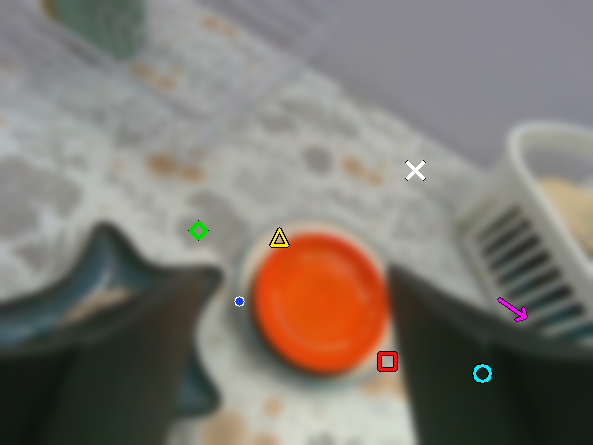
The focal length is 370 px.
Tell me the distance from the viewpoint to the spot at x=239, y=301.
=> 377 millimeters
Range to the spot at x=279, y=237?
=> 446 millimeters
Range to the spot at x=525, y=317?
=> 465 millimeters
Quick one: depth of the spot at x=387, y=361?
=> 401 millimeters
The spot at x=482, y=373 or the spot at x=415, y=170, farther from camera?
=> the spot at x=415, y=170
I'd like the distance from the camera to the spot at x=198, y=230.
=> 443 millimeters
